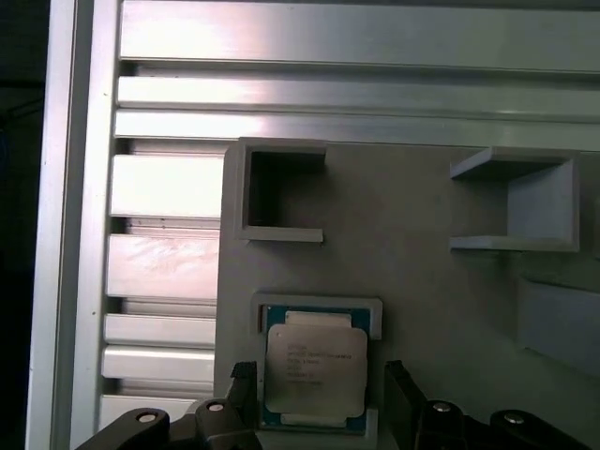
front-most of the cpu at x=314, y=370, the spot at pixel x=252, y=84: The cpu at x=314, y=370
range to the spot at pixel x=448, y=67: 18.4 cm
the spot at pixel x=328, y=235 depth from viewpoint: 17.6 cm
